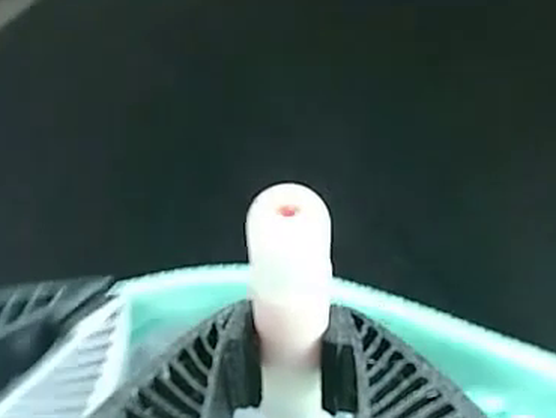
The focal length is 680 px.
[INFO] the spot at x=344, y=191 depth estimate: 413 mm
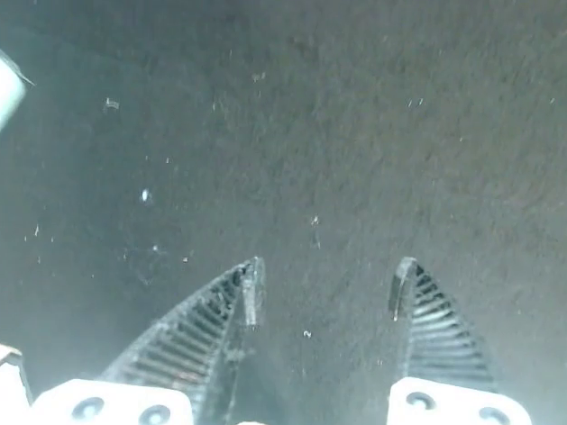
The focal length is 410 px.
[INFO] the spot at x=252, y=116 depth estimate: 261 mm
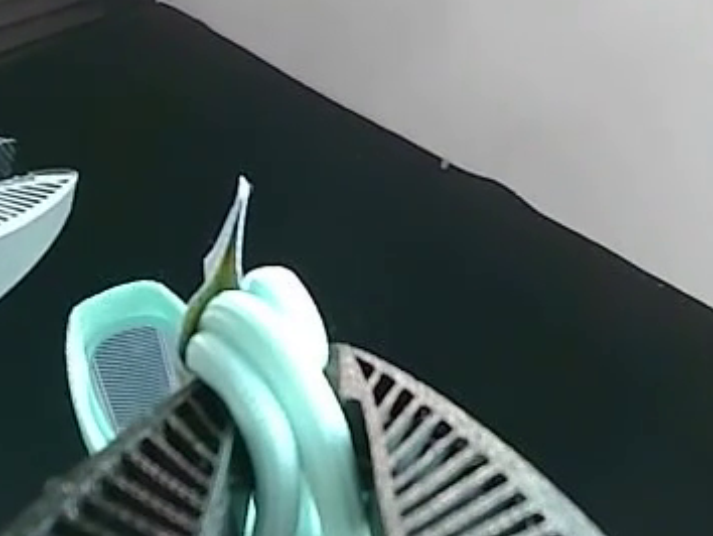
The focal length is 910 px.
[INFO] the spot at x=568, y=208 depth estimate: 620 mm
